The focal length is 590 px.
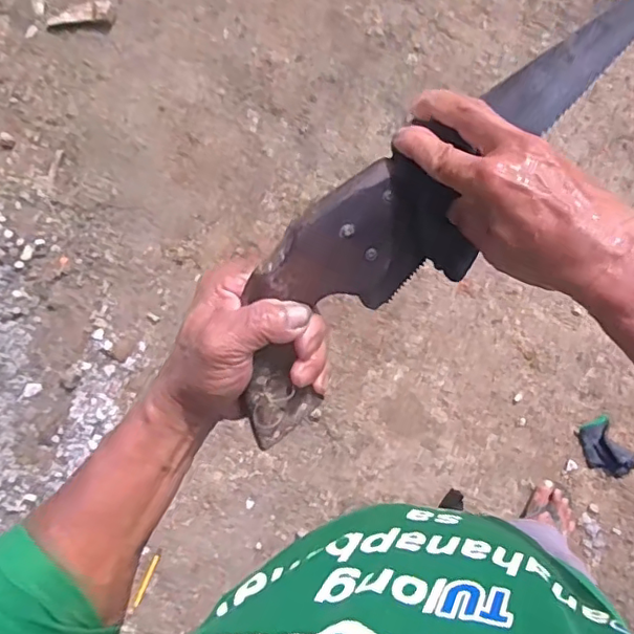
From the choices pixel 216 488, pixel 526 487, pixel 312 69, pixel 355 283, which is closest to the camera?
pixel 355 283

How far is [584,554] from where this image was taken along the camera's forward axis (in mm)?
1214

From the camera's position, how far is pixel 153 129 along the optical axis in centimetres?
167.1

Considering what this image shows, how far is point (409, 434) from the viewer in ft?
4.38

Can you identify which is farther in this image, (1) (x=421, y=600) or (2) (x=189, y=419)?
(2) (x=189, y=419)

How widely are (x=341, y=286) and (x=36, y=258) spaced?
5.122 ft

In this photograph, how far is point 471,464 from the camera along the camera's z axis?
1303mm

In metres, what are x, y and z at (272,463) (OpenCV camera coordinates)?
(-0.091, 0.344, 1.420)

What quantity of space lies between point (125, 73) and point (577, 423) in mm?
1463

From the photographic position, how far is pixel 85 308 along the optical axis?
1667mm

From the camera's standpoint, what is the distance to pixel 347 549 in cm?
35.7

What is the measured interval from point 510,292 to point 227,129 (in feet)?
2.84

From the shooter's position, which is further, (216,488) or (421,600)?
(216,488)

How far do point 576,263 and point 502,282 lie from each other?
1118 millimetres

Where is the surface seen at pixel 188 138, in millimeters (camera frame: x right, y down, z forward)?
(-319, -467, 1649)

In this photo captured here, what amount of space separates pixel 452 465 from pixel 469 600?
1.05 metres

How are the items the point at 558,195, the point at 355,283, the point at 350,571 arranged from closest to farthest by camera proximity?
the point at 558,195 → the point at 350,571 → the point at 355,283

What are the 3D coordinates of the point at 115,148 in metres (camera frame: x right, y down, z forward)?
(-0.507, -0.443, 1.693)

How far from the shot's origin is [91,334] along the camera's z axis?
1657 millimetres

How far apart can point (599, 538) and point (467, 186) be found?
3.952 ft

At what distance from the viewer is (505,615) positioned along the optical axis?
0.29 metres

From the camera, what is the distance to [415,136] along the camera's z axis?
0.34 meters

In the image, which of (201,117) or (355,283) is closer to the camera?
(355,283)
